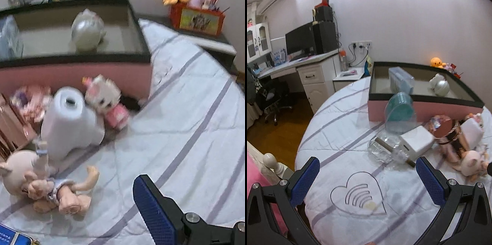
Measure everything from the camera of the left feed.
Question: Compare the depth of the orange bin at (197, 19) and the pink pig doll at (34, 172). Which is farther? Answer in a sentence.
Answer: Comparing the pink pig doll at (34, 172) and the orange bin at (197, 19), the more distant object is the orange bin.

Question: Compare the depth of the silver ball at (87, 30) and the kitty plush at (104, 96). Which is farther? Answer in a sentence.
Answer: Comparing the kitty plush at (104, 96) and the silver ball at (87, 30), the more distant object is the silver ball.

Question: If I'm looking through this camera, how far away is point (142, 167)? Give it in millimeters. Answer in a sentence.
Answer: The z-distance from the camera to point (142, 167) is 179 mm.

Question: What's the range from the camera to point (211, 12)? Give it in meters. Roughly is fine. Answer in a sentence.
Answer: The range from the camera to point (211, 12) is 1.00 m.

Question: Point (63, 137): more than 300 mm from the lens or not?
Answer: No

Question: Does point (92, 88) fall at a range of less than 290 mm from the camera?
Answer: Yes

